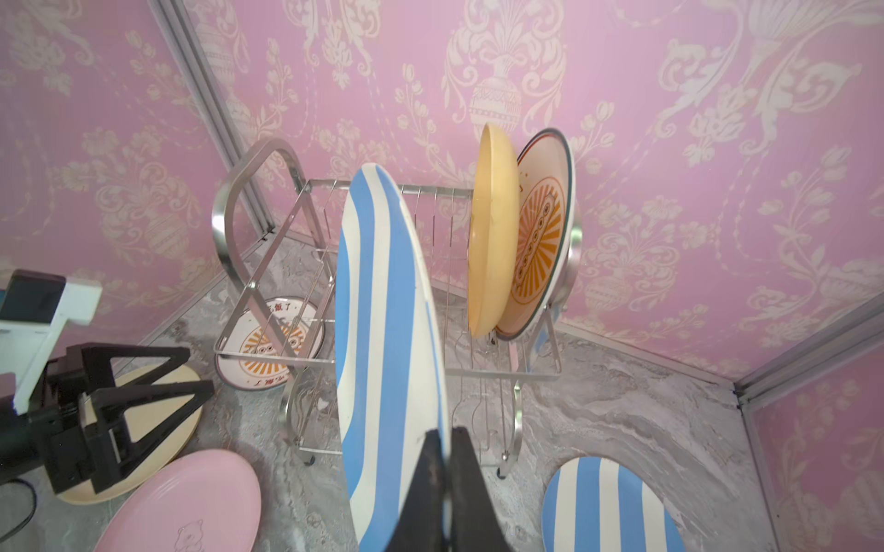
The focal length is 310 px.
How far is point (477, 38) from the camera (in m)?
0.424
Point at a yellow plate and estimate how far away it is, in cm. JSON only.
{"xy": [495, 194], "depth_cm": 22.5}
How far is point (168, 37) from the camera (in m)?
0.563
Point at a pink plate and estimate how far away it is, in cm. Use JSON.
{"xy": [194, 508], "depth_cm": 45.0}
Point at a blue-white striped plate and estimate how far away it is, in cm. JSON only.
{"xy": [606, 512], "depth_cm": 47.4}
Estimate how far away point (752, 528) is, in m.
0.473
